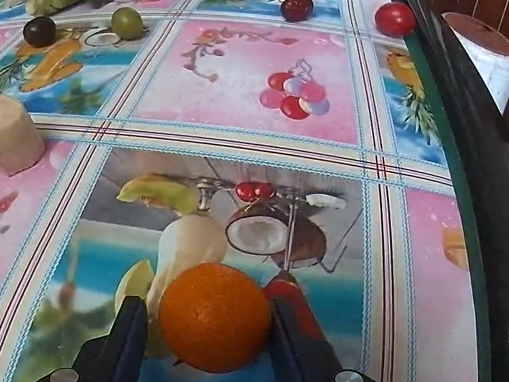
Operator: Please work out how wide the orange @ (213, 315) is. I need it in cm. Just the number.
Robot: 3.3
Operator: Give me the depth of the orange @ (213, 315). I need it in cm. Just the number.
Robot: 10.3
